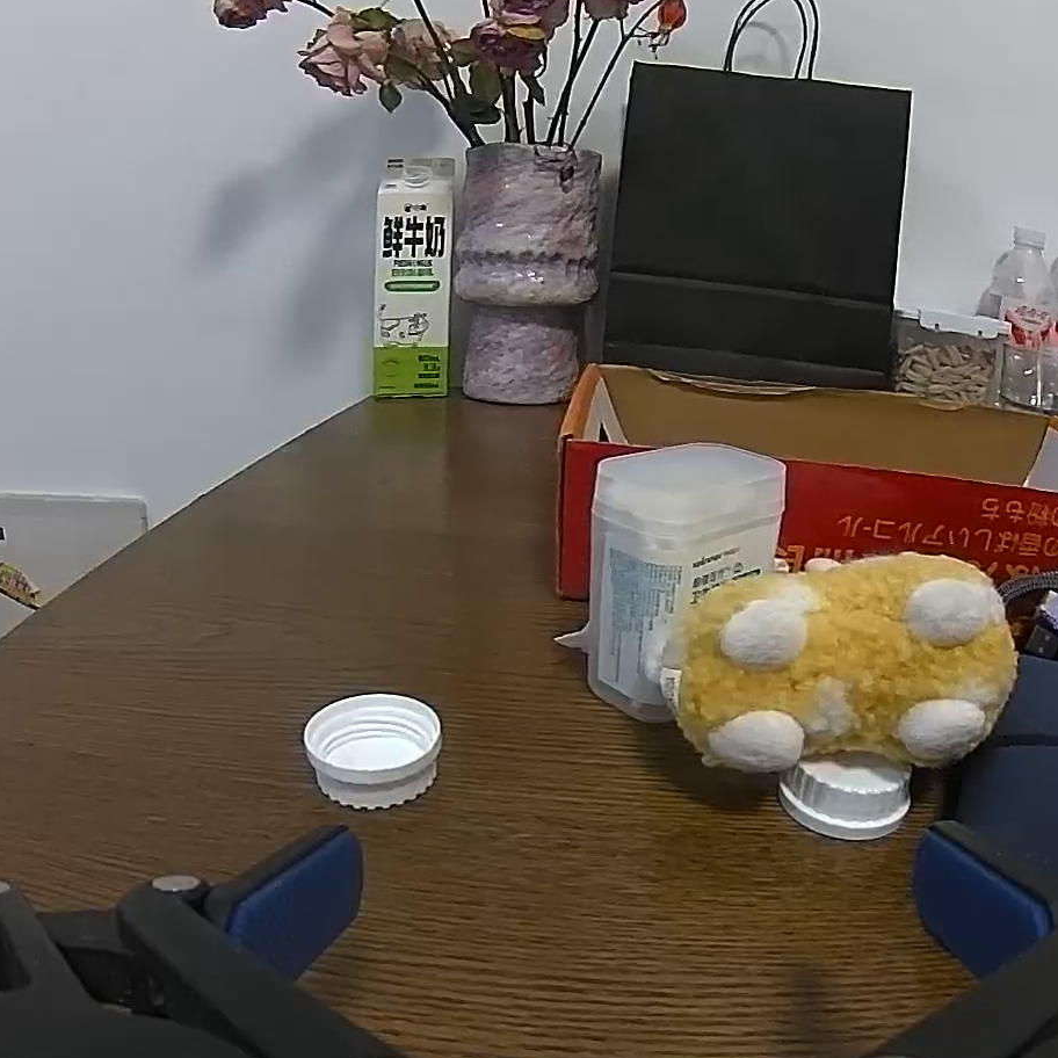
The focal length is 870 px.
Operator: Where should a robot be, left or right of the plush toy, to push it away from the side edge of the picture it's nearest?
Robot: right
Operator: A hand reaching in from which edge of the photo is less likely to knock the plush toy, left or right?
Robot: left
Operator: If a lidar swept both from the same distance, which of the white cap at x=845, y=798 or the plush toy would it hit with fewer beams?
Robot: the white cap
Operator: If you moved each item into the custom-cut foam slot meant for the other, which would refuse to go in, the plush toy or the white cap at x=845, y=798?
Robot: the plush toy
